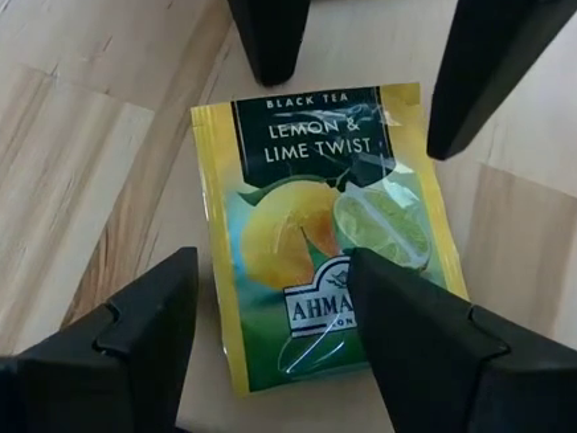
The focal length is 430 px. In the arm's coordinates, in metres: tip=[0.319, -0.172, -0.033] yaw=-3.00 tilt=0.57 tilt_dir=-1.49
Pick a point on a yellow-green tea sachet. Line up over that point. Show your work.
Yellow-green tea sachet: at (338, 233)
Going straight down, the gripper lands at: (282, 272)
Error right in the picture ≈ 0.014 m
Error up in the picture ≈ 0.010 m
Picture right, in the arm's axes = (cos(yaw), sin(yaw)) = (cos(-3.00), sin(-3.00)) = (-0.990, -0.141)
Picture up, in the arm's axes = (-sin(yaw), cos(yaw)) = (0.141, -0.990)
Move = error right × picture right + error up × picture up = 0.014 × (-0.990, -0.141) + 0.010 × (0.141, -0.990) = (-0.012, -0.012) m
Goal = tip + move = (0.319, -0.172) + (-0.012, -0.012) = (0.307, -0.184) m
Length of the move = √((-0.012)² + (-0.012)²) = 0.017 m
Lined up already (within 0.02 m)? 0.017 < 0.02, so yes
